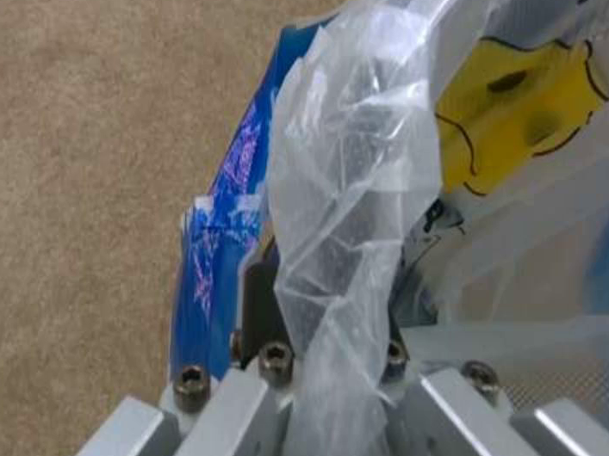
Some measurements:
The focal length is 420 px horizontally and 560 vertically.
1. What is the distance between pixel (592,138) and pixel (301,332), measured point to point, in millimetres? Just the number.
177
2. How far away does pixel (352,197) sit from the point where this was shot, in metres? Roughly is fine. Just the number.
0.10
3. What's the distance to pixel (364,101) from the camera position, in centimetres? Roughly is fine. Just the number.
10
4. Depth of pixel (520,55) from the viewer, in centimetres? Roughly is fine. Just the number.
18
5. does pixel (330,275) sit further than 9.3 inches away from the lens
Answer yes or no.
No.
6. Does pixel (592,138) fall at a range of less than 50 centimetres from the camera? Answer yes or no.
Yes.
